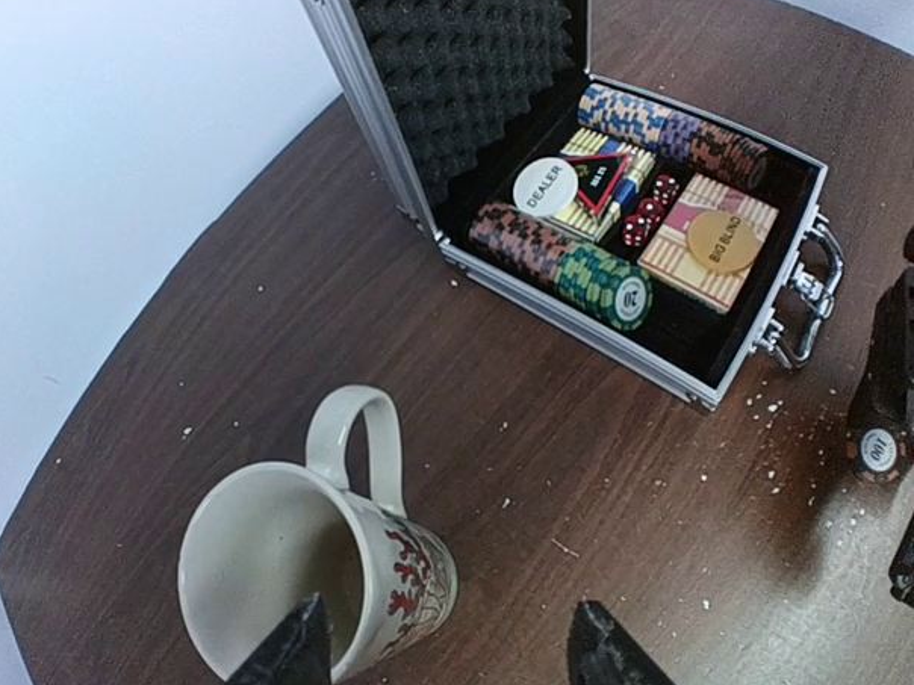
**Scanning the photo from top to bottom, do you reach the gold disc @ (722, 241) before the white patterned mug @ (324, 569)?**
Yes.

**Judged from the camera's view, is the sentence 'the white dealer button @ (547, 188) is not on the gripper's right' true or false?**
False.

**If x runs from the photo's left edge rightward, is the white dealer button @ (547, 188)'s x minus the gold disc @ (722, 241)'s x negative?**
Yes.

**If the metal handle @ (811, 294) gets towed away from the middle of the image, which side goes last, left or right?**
Left.

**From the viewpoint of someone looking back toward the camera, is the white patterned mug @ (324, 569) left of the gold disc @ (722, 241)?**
No.

